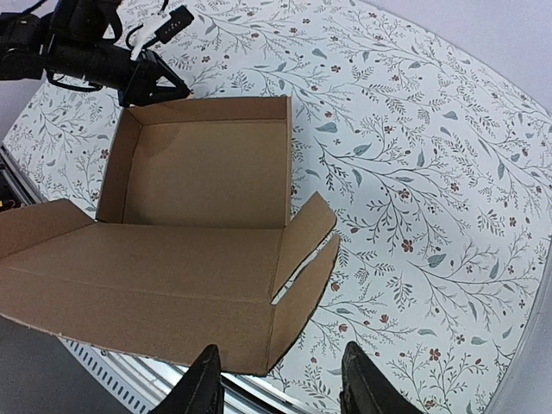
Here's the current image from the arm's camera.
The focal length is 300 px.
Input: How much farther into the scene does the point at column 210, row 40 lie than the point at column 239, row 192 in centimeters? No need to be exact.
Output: 10 cm
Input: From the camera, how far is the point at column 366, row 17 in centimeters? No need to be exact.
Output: 50 cm
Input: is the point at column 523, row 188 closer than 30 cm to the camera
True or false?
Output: False
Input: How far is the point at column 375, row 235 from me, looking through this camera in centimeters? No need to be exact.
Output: 38 cm
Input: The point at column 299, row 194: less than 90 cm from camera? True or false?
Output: True
